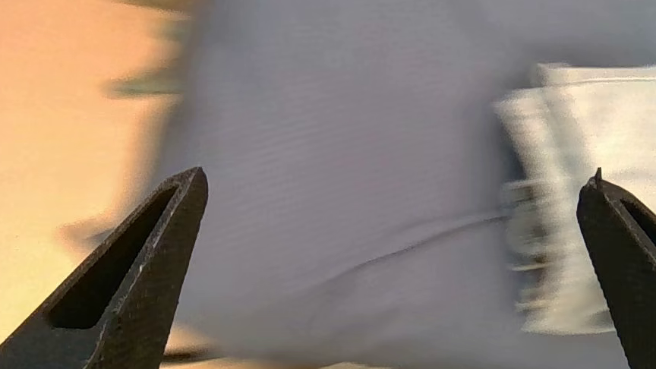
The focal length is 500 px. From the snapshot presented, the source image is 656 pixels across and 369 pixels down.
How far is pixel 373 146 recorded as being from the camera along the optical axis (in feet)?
1.639

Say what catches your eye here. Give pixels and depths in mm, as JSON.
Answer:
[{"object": "garment", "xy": [635, 152], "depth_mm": 498}]

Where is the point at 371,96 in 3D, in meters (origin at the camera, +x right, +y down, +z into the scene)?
(0.045, -0.092, 0.513)

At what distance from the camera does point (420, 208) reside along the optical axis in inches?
19.46

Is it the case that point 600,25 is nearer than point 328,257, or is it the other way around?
point 328,257

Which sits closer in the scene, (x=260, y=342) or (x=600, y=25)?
(x=260, y=342)

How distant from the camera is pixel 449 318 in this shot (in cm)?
48.7

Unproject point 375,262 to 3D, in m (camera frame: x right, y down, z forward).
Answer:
(0.046, 0.076, 0.475)

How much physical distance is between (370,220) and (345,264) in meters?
0.050

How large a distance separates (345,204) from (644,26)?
467 millimetres

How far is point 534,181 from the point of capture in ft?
1.605

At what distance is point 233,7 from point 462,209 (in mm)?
313

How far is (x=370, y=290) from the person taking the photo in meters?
0.473

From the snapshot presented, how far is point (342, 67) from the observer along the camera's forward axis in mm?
514

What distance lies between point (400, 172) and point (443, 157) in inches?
2.04

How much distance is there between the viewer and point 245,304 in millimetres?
460

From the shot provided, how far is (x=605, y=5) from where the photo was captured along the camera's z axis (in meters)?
0.608
